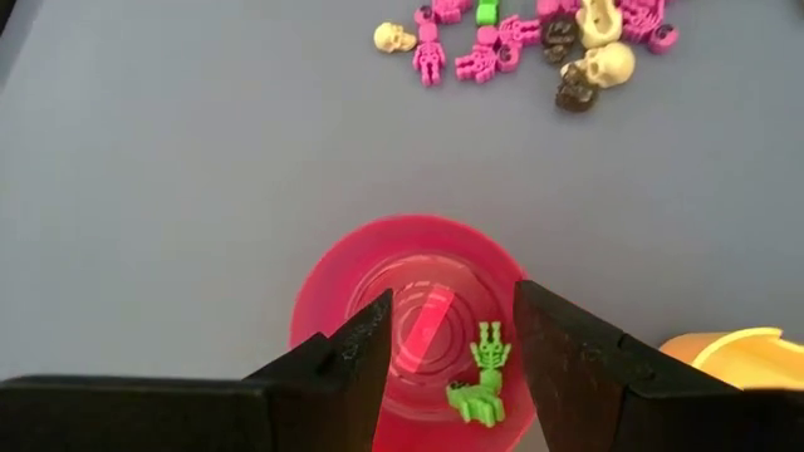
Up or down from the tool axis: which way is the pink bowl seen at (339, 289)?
It's down.
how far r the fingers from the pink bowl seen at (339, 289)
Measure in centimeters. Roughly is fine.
I estimate 11 cm.
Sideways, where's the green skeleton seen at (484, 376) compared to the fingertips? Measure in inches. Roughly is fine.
It comes to 1 in right.
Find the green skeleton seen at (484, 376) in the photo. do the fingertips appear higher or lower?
The fingertips are higher in the photo.
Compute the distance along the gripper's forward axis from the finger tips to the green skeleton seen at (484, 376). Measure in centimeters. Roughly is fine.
That'd be 7 cm.
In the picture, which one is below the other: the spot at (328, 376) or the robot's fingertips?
In the picture, the spot at (328, 376) is below the robot's fingertips.
